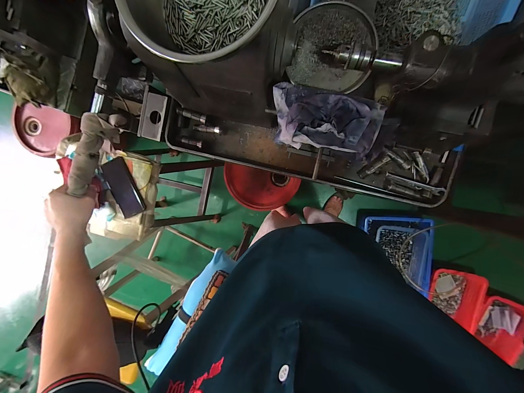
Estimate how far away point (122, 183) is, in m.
0.62
